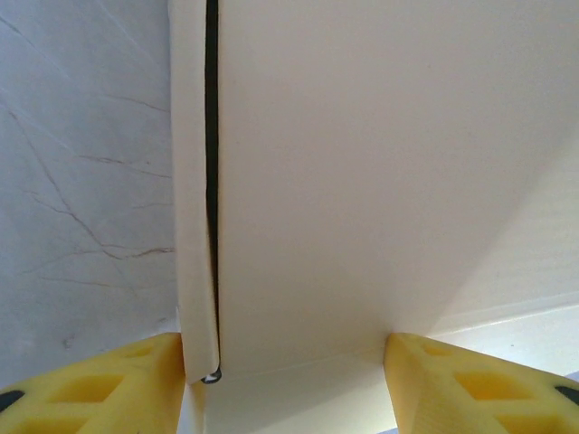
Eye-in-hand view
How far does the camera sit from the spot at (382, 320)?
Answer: about 95 mm
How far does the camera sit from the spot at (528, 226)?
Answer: about 107 mm
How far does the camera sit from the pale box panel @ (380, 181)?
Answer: about 90 mm
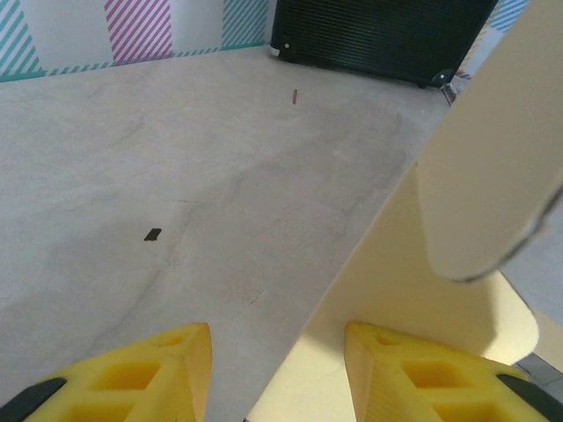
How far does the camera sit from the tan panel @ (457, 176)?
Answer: about 64 mm
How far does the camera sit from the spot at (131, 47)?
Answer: about 476 mm
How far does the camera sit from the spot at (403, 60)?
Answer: about 530 mm
